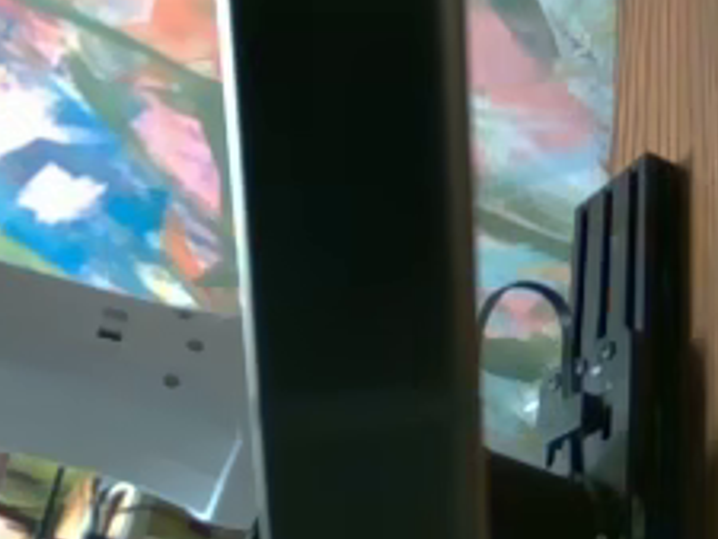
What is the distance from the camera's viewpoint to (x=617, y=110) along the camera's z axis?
0.616 metres

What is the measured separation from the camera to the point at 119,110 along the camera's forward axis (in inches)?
46.30

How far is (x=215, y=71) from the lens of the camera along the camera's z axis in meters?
1.096

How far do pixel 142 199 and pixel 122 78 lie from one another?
0.225m

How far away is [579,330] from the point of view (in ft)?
1.656

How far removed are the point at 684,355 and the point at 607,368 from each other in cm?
3.4

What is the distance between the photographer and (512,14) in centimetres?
95.7

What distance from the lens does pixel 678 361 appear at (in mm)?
459

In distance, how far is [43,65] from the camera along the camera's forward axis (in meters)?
1.135

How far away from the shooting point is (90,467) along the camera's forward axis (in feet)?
1.124

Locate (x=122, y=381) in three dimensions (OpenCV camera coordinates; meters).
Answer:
(-0.079, 0.037, 0.343)

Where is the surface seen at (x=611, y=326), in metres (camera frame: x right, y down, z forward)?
(0.115, 0.026, 0.484)

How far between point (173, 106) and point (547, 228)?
0.451 m

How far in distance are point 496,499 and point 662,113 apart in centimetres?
26.2

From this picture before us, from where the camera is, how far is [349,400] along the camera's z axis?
54 millimetres

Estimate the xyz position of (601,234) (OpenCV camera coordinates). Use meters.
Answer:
(0.120, -0.018, 0.524)

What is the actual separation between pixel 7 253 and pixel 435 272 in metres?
1.513
